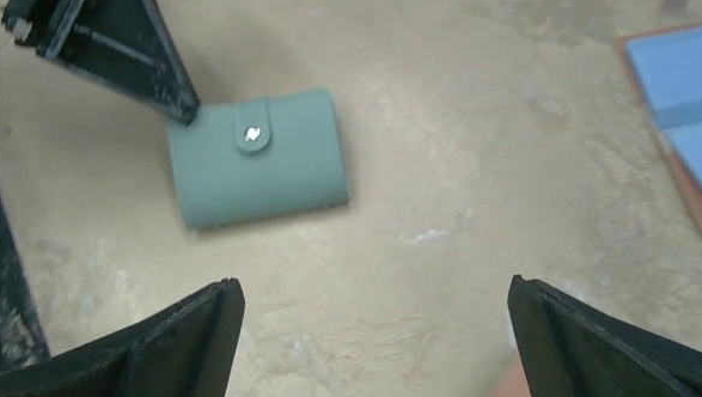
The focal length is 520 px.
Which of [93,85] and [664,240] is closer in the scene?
[664,240]

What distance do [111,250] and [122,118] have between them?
0.333 ft

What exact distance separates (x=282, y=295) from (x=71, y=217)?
0.159 m

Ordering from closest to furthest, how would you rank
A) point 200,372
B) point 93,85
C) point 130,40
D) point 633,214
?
point 200,372
point 130,40
point 633,214
point 93,85

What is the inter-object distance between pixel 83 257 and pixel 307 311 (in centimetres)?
15.4

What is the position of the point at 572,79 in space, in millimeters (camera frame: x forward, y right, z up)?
(363, 161, 86)

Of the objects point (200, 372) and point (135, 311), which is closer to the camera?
point (200, 372)

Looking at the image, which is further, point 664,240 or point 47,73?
point 47,73

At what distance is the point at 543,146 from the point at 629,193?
6.2 cm

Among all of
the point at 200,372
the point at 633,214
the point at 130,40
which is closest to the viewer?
the point at 200,372

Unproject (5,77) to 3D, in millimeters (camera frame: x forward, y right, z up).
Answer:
(416, -270, 95)

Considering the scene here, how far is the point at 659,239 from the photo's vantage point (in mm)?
312

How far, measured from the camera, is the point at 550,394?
11.5 cm

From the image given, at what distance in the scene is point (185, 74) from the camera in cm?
31.2

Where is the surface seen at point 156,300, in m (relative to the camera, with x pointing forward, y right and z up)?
(0.333, -0.120, -0.063)

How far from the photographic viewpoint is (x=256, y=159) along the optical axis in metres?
0.325

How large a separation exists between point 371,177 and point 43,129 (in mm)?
247

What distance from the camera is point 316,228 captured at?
339 mm

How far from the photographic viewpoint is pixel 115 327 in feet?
1.080

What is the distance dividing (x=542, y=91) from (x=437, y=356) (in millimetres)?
199

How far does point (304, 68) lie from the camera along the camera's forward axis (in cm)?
39.0

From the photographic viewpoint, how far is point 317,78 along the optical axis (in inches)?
15.19

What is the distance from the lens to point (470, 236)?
326 millimetres
